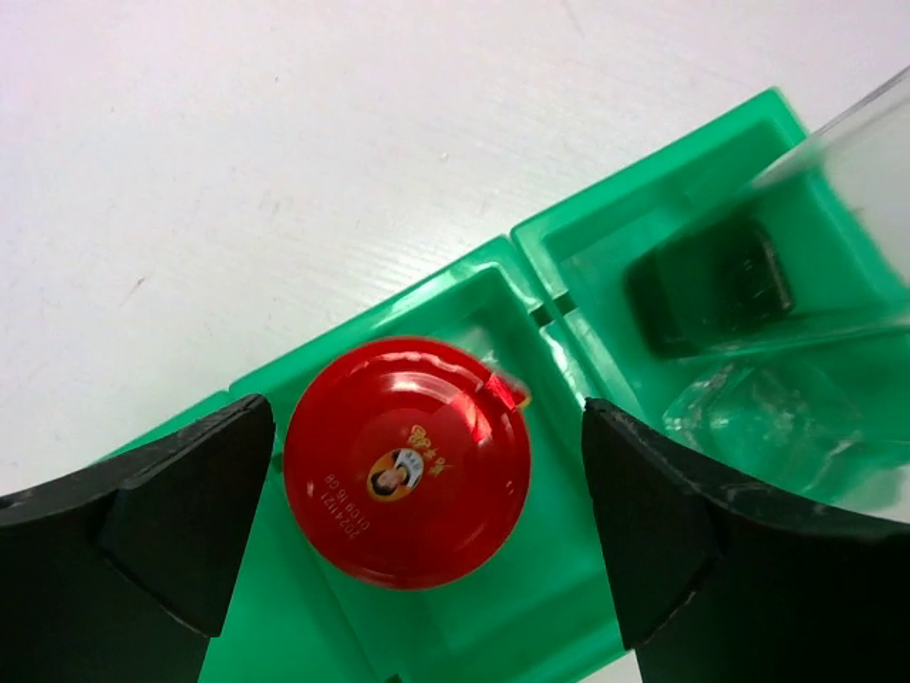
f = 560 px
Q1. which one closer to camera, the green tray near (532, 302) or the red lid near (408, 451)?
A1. the red lid

